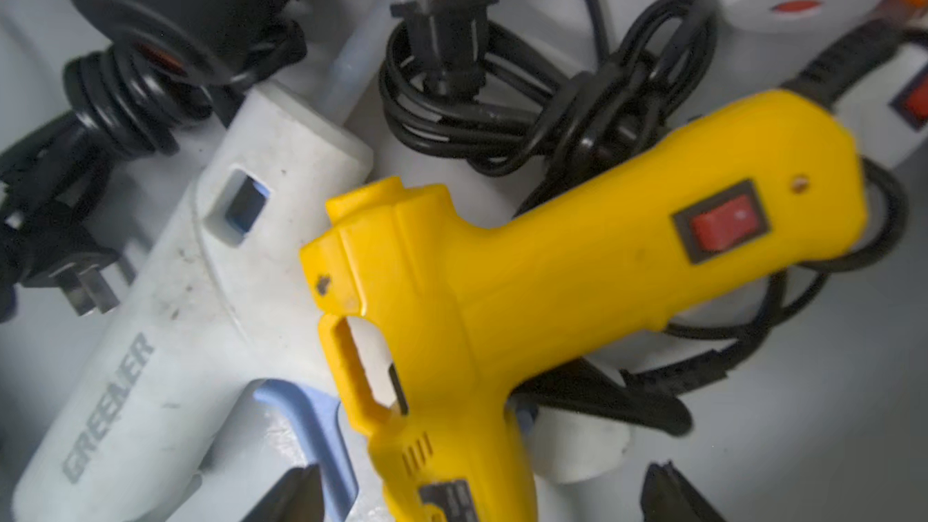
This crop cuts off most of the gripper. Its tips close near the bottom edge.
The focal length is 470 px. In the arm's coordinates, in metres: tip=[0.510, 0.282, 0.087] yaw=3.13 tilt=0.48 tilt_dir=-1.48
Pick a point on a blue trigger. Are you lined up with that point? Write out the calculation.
Blue trigger: pixel (308, 406)
Going straight down, the gripper lands at: (483, 473)
Error right in the image ≈ -0.055 m
Error up in the image ≈ -0.001 m
Image right, in the arm's axes = (cos(yaw), sin(yaw)) = (cos(3.13), sin(3.13)) = (-1.000, 0.012)
Image up, in the arm's axes = (-sin(yaw), cos(yaw)) = (-0.012, -1.000)
Move = error right * image right + error up * image up = -0.055 * (-1.000, 0.012) + (-0.001) * (-0.012, -1.000) = (0.055, 0.000) m
New position = tip + move = (0.510, 0.282) + (0.055, 0.000) = (0.565, 0.282) m
Length of the move = sqrt(0.055^2 + 0.000^2) = 0.055 m
Lined up (within 0.02 m)? 0.055 >= 0.02, so no
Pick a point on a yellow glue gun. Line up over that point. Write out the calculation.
Yellow glue gun: pixel (741, 199)
Going straight down, the gripper lands at: (483, 473)
Error right in the image ≈ 0.048 m
Error up in the image ≈ 0.056 m
Image right, in the arm's axes = (cos(yaw), sin(yaw)) = (cos(3.13), sin(3.13)) = (-1.000, 0.012)
Image up, in the arm's axes = (-sin(yaw), cos(yaw)) = (-0.012, -1.000)
Move = error right * image right + error up * image up = 0.048 * (-1.000, 0.012) + 0.056 * (-0.012, -1.000) = (-0.049, -0.055) m
New position = tip + move = (0.510, 0.282) + (-0.049, -0.055) = (0.461, 0.227) m
Length of the move = sqrt((-0.049)^2 + (-0.055)^2) = 0.074 m
Already lined up (within 0.02 m)? 0.074 >= 0.02, so no
